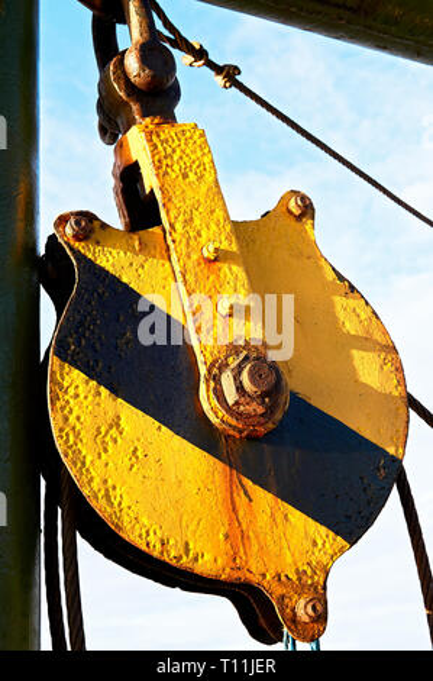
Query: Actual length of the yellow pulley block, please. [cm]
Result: approx. 60 centimeters
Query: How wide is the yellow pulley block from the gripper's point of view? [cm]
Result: approx. 39 centimeters
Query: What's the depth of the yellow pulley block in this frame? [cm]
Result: approx. 154 centimeters
